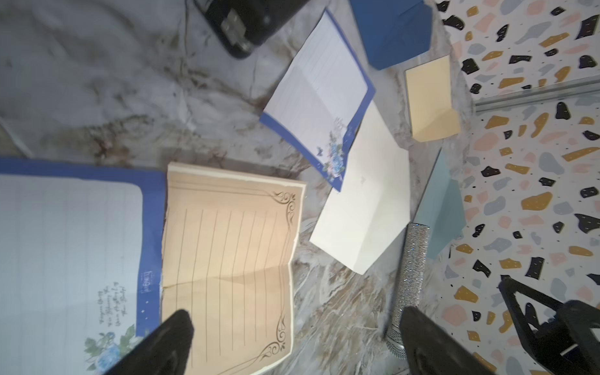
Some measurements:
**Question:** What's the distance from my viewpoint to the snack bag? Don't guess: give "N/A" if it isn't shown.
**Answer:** N/A

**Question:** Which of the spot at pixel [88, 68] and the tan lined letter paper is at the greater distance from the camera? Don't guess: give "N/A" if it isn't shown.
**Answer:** It would be the tan lined letter paper.

